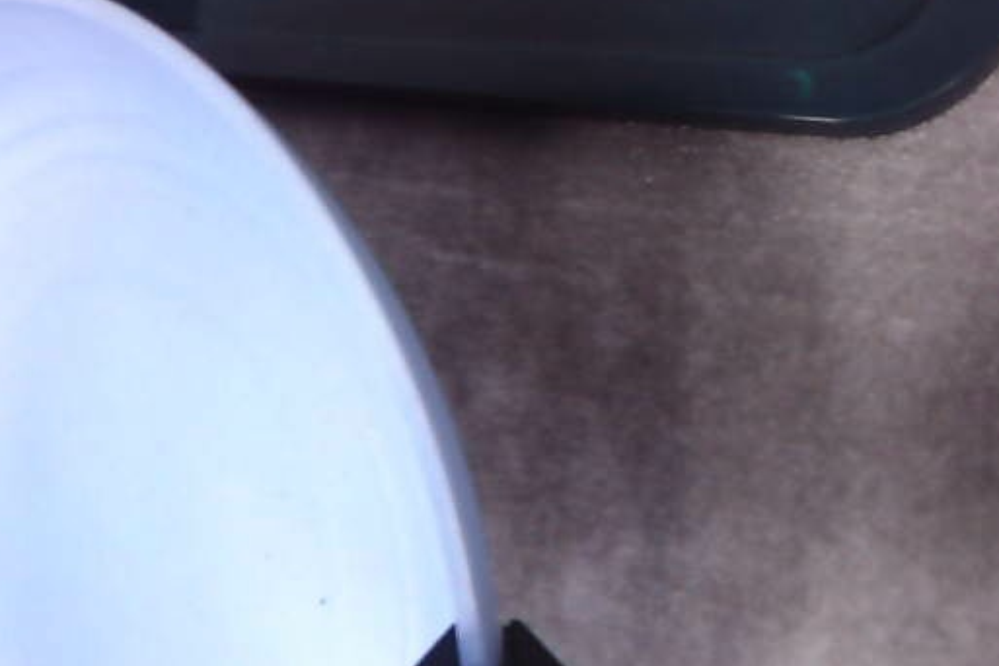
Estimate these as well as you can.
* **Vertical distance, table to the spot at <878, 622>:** 0.0 cm.
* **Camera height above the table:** 16.5 cm.
